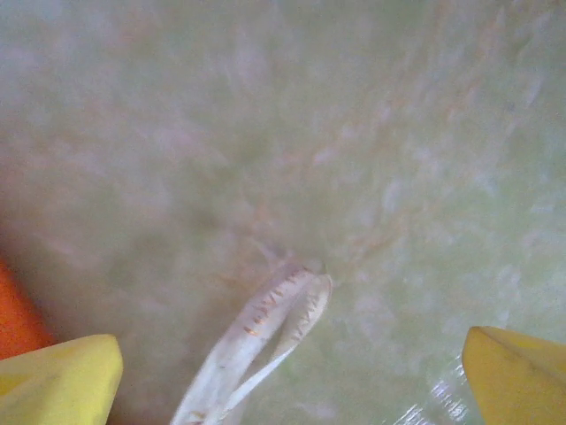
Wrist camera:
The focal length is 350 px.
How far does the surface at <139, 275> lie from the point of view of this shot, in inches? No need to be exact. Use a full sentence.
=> The surface at <139, 275> sits 10 inches from the camera.
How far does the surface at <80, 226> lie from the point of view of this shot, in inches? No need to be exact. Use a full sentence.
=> The surface at <80, 226> sits 10 inches from the camera.
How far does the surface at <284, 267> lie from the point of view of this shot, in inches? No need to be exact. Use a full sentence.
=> The surface at <284, 267> sits 9 inches from the camera.
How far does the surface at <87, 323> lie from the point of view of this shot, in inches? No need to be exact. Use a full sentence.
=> The surface at <87, 323> sits 10 inches from the camera.
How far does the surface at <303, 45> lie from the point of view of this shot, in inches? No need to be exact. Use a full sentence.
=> The surface at <303, 45> sits 10 inches from the camera.
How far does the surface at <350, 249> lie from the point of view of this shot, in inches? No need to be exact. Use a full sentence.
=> The surface at <350, 249> sits 9 inches from the camera.
